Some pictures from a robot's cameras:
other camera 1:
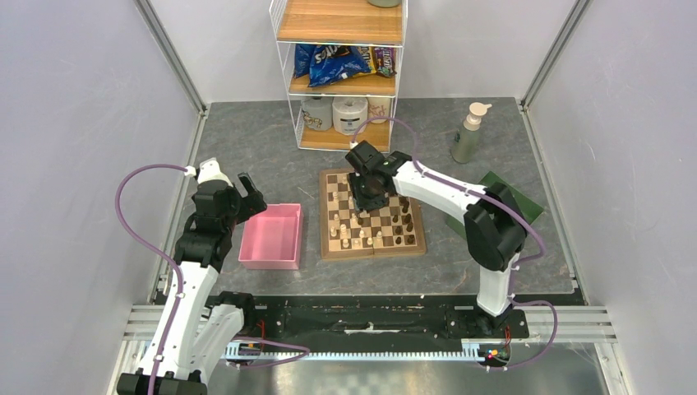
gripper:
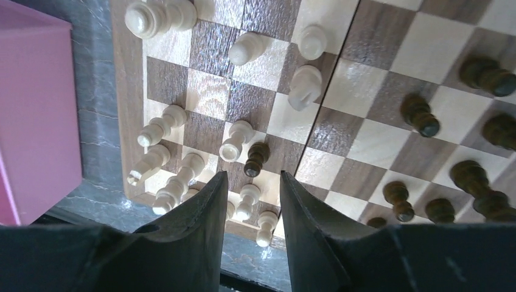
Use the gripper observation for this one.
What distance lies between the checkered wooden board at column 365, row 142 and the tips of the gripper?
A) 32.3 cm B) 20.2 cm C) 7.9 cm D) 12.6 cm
C) 7.9 cm
